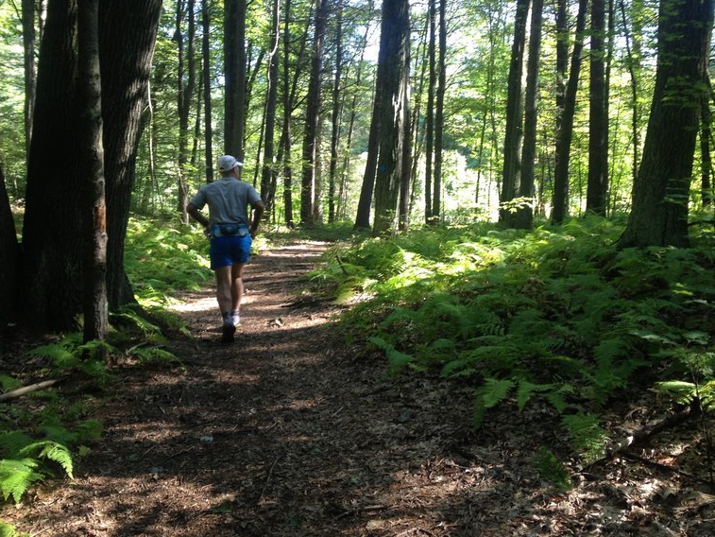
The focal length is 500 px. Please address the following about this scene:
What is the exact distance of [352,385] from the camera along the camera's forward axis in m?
4.88

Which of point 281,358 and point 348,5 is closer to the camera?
point 281,358

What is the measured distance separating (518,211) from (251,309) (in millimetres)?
7059

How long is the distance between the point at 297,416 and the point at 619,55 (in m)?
16.1

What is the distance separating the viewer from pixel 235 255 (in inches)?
249

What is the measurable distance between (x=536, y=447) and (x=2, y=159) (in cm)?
2243

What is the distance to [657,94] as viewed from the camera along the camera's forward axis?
590 centimetres

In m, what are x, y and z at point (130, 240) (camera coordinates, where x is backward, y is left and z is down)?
(-12.63, 5.68, -0.70)

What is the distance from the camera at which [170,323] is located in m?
6.42

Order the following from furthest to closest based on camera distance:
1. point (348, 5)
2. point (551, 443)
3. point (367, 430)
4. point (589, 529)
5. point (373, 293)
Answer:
1. point (348, 5)
2. point (373, 293)
3. point (367, 430)
4. point (551, 443)
5. point (589, 529)

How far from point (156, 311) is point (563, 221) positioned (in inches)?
404

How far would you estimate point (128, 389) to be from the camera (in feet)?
14.9

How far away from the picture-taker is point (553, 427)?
3368mm

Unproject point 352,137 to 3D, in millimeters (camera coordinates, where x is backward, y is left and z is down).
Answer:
(-44083, 416, -11473)

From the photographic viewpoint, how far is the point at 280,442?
3.79m

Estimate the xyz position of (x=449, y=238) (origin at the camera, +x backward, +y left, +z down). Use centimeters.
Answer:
(-1116, -203, -66)

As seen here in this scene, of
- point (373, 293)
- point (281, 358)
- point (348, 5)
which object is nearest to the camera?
point (281, 358)

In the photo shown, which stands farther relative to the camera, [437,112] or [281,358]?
[437,112]

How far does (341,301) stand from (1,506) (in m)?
5.53

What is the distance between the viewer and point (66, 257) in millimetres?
5031

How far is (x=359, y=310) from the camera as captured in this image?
6705mm

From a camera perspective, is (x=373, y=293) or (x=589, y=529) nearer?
(x=589, y=529)

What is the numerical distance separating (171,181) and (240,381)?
19301mm
